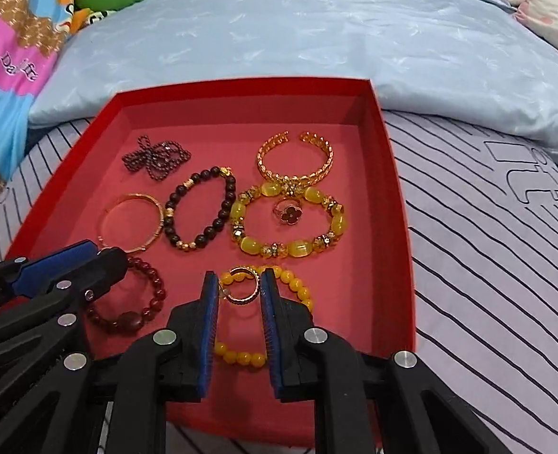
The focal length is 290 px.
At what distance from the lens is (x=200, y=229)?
0.197 metres

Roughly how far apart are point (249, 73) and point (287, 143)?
8.8 cm

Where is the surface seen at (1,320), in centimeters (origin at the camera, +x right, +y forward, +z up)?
(-8.9, 6.1, -3.4)

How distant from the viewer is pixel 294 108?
0.241 meters

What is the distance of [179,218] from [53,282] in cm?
11.6

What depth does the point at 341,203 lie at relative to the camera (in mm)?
190

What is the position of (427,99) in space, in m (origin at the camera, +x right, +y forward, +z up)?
(0.143, 0.232, 0.114)

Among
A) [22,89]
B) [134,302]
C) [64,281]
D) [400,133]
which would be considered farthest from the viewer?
[22,89]

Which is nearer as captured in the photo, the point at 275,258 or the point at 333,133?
the point at 275,258

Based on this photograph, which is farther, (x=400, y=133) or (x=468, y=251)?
(x=400, y=133)

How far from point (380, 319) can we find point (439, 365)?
0.158 ft

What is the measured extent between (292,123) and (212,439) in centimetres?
24.6

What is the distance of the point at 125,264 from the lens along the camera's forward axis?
13.9cm

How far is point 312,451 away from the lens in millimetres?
117

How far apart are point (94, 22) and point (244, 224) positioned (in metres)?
0.781

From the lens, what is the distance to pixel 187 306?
9.7 centimetres

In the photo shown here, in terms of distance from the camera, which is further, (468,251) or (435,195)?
(435,195)

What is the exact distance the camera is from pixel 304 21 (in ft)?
1.093

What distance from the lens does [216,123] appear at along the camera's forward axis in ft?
0.844

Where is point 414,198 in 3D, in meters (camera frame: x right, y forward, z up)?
(0.100, 0.199, 0.019)

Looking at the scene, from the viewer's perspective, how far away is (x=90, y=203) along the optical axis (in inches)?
8.54

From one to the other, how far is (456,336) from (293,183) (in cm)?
14.9

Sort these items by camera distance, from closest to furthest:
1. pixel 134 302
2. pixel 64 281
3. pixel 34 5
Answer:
1. pixel 64 281
2. pixel 134 302
3. pixel 34 5
